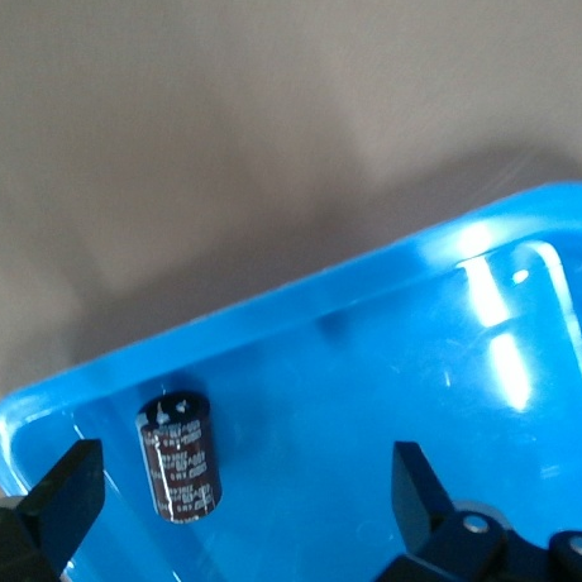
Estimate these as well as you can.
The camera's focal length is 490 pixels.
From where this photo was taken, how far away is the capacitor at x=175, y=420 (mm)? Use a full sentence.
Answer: From the lens, the capacitor at x=175, y=420 is about 193 mm away.
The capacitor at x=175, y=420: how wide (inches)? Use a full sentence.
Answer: Edge to edge, the capacitor at x=175, y=420 spans 1 in.
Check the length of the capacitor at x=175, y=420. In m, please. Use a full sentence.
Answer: A ruler laid along the capacitor at x=175, y=420 would read about 0.05 m.
